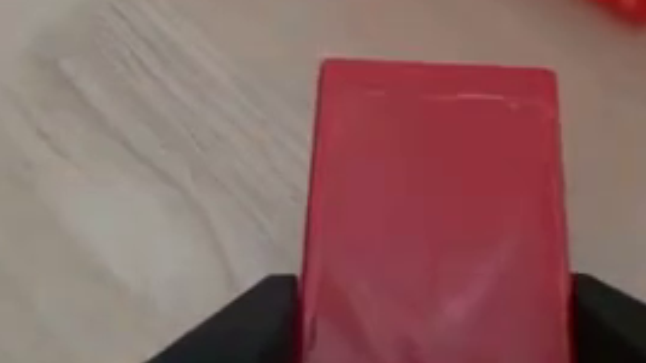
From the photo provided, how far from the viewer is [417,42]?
0.537 ft

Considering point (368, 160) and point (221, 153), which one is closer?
point (368, 160)

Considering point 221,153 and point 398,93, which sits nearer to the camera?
point 398,93

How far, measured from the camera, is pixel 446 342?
0.311ft

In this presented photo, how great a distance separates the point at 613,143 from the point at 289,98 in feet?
0.213

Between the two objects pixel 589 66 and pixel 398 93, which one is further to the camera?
pixel 589 66

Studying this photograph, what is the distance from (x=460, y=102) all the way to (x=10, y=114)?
0.095 m

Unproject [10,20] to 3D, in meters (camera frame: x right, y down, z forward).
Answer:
(-0.067, -0.034, 0.169)

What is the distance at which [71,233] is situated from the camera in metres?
0.146

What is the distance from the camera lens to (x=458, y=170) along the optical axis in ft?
0.345

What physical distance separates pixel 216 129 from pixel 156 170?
1.4 cm

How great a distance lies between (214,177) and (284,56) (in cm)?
3.1

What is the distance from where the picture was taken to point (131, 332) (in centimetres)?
13.7

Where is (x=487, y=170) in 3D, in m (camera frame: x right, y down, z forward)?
(0.022, -0.001, 0.105)

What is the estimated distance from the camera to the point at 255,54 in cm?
16.3

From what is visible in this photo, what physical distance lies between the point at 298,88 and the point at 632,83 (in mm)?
68

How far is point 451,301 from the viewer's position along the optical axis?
0.097 m

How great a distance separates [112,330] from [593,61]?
0.108 meters

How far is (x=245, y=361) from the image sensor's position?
3.04 inches

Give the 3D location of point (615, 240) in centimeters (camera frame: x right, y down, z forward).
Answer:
(5.4, 1.1, 14.2)

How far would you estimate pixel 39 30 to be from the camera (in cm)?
16.7
